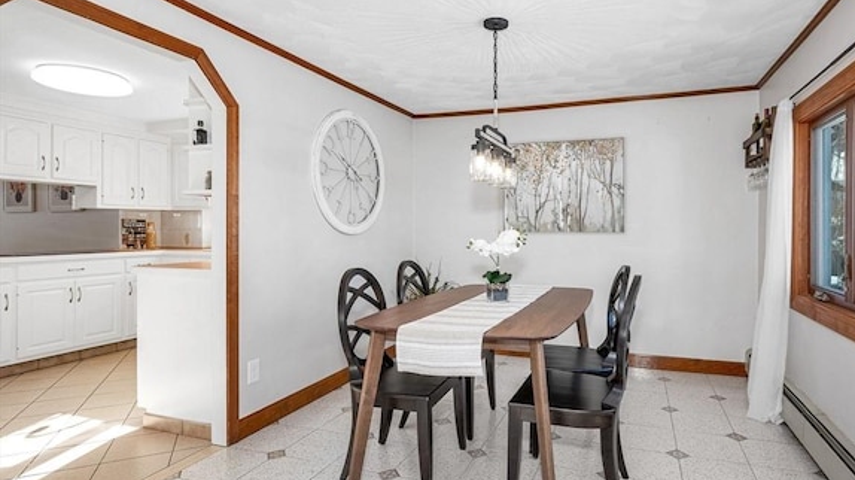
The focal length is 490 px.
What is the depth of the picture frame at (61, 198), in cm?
480.9
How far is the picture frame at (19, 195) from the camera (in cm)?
450.8
